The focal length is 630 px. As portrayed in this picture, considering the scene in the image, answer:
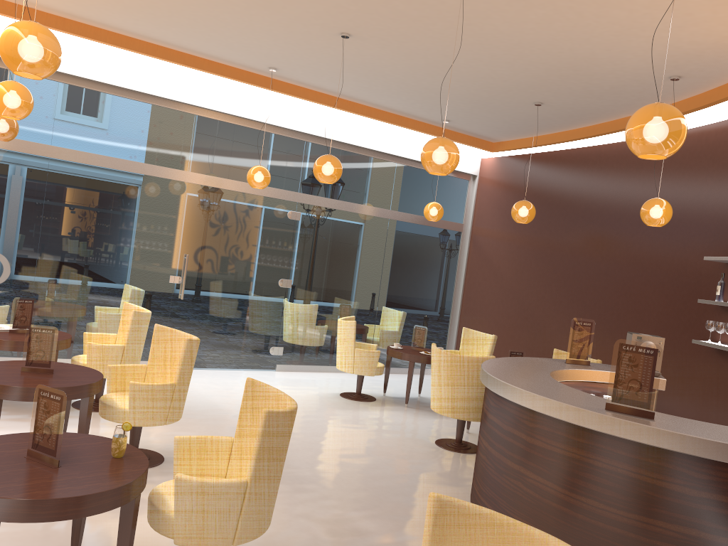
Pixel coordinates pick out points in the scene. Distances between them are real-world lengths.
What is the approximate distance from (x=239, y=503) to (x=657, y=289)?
20.4 ft

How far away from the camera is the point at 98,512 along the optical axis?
2587 mm

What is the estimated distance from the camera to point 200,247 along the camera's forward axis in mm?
8517

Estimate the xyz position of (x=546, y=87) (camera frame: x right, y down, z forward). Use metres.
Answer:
(2.08, -2.11, 7.18)

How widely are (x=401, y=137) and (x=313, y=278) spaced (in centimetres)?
265

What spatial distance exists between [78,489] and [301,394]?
5443 mm

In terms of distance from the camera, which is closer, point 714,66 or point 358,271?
point 714,66

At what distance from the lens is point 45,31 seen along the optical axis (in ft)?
10.8

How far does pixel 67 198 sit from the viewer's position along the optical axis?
24.9ft

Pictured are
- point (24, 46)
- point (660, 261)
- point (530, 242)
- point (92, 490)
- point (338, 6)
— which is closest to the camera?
point (92, 490)

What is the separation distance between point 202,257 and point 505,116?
180 inches

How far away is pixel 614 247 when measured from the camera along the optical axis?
829cm

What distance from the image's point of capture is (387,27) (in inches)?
236

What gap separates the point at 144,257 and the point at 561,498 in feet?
20.3

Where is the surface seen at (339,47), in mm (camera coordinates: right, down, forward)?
(-262, -2413, 6740)

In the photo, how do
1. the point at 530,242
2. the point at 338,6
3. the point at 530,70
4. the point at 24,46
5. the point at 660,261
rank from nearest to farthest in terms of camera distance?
the point at 24,46
the point at 338,6
the point at 530,70
the point at 660,261
the point at 530,242

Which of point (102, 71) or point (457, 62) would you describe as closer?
point (457, 62)

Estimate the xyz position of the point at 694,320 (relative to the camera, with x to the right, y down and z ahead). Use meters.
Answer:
(3.62, 0.52, 6.92)

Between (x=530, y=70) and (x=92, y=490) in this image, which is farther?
(x=530, y=70)

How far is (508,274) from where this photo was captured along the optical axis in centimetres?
1005

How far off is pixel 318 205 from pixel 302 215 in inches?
11.4

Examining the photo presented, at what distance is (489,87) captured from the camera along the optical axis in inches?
294

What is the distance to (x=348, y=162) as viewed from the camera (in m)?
9.61
